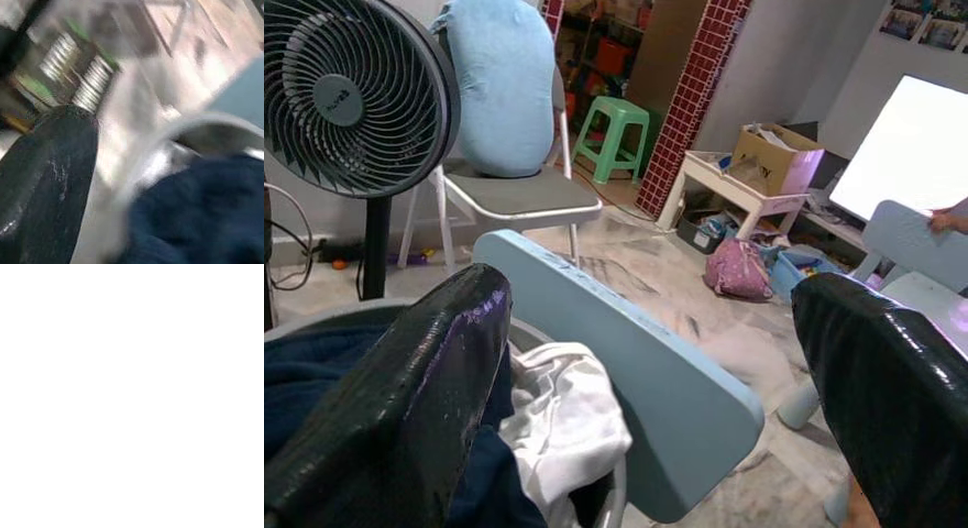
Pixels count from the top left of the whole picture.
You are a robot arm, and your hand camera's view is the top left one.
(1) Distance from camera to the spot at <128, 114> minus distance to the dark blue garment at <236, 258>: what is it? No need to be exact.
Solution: ~93 cm
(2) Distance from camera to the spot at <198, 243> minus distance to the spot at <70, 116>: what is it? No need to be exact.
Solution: ~19 cm
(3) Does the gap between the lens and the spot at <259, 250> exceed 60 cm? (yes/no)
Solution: no
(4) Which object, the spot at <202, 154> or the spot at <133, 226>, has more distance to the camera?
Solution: the spot at <202, 154>
